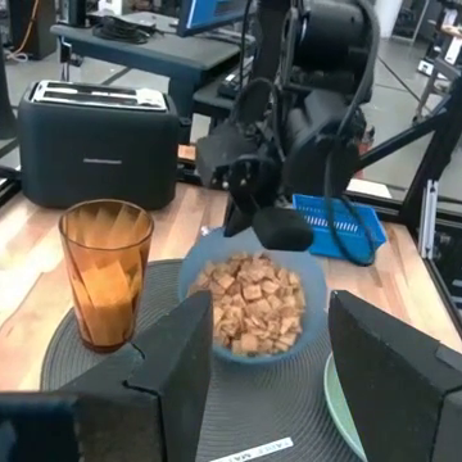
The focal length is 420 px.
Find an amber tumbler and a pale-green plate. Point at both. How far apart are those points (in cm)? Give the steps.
Amber tumbler: at (107, 226), depth ~ 44.5 cm
Pale-green plate: at (343, 429), depth ~ 40.9 cm
Difference in the image plane ~ 31.6 cm
Depth difference = 44.5 - 40.9 = 3.6 cm
Straight-line distance = sqrt(difference in the image plane**2 + depth difference**2) = sqrt(31.6**2 + 3.6**2) = 31.8 cm
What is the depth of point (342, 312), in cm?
9.4
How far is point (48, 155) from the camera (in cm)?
61.2
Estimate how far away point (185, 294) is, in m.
0.489
